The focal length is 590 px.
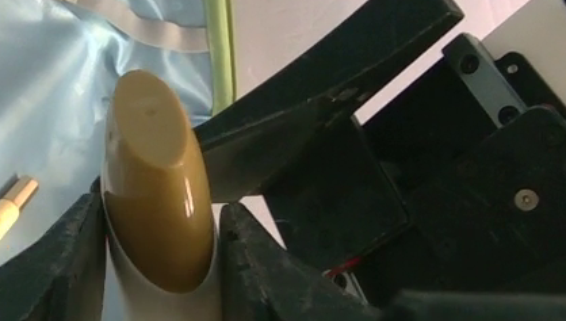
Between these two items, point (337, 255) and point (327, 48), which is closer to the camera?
point (327, 48)

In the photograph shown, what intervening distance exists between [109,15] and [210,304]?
0.377 meters

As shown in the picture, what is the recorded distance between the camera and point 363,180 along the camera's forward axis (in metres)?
0.201

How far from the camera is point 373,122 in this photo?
21.1cm

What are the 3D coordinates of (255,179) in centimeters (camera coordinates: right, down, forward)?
(-1.1, 0.7, 20.9)

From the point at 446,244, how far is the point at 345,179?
3.8 cm

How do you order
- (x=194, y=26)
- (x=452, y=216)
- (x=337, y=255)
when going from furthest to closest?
(x=194, y=26) > (x=337, y=255) > (x=452, y=216)

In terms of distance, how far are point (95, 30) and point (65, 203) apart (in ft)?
0.465

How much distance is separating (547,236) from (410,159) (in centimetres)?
4.9

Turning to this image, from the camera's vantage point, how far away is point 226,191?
8.15 inches

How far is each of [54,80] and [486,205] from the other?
1.089 feet

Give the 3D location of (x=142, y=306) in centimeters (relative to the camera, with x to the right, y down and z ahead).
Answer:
(-3.1, 3.2, 12.7)

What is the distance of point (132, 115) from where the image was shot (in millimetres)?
117

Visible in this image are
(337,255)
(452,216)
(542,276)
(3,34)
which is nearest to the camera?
(542,276)

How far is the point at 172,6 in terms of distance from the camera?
0.490m

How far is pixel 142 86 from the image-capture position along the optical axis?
124 millimetres

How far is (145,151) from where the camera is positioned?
111mm

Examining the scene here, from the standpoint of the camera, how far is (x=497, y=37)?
194 mm

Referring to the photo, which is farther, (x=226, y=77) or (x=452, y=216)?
(x=226, y=77)

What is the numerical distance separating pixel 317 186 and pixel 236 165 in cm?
3.5

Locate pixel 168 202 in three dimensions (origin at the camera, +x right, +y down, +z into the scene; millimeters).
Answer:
(-22, 8, 112)

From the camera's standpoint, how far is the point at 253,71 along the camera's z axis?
60.1cm
